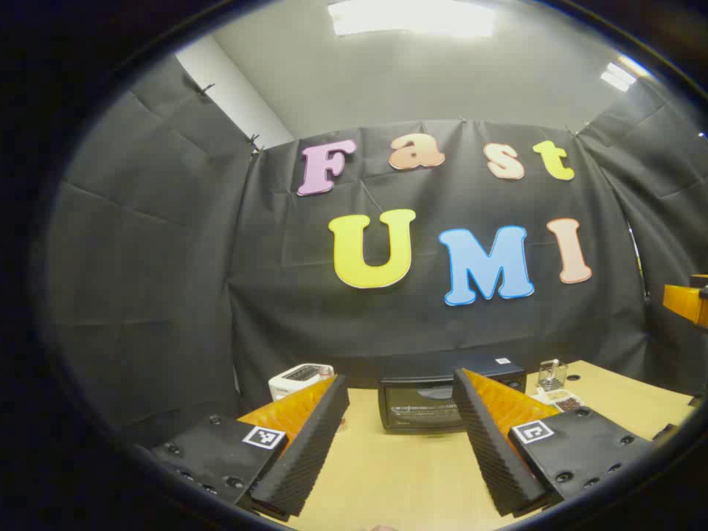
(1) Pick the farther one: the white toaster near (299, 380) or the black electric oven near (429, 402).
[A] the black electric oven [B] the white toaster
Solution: [B] the white toaster
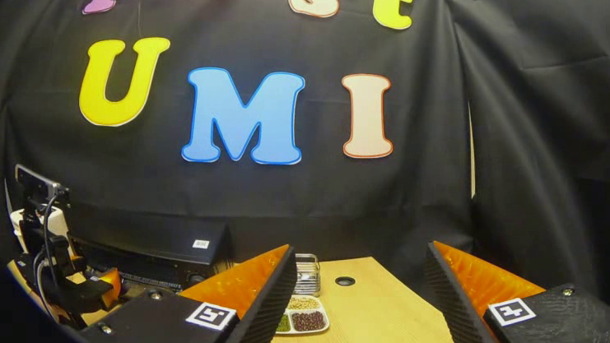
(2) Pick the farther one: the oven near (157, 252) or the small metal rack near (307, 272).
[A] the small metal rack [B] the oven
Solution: [A] the small metal rack
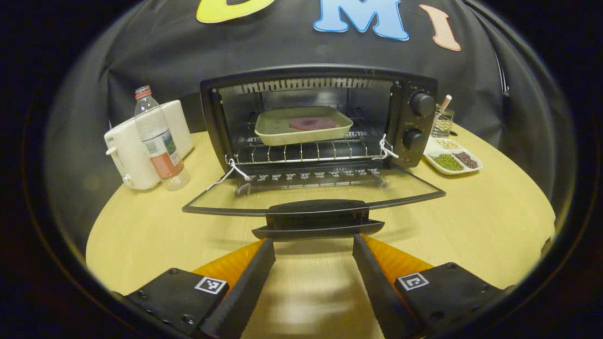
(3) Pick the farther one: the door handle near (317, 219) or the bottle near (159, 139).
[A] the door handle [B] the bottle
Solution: [B] the bottle
